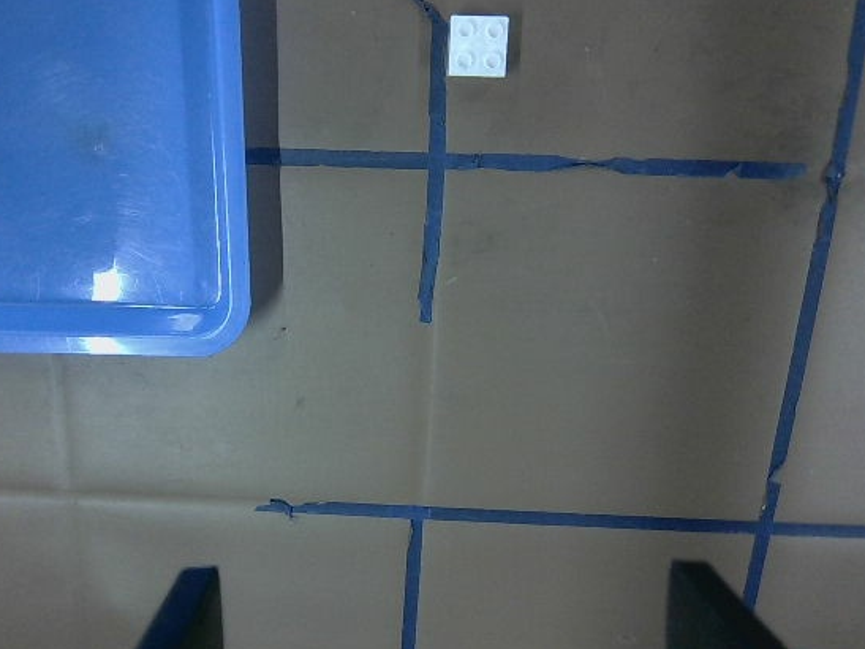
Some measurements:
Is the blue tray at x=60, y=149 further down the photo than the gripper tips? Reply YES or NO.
NO.

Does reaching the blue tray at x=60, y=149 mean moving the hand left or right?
Left, judging by the image.

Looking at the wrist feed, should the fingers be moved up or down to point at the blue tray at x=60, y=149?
Go up to aim at the blue tray at x=60, y=149.

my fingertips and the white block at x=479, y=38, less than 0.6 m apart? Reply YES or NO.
YES.

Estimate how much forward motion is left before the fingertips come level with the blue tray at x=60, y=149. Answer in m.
0.308 m from the fingertips.

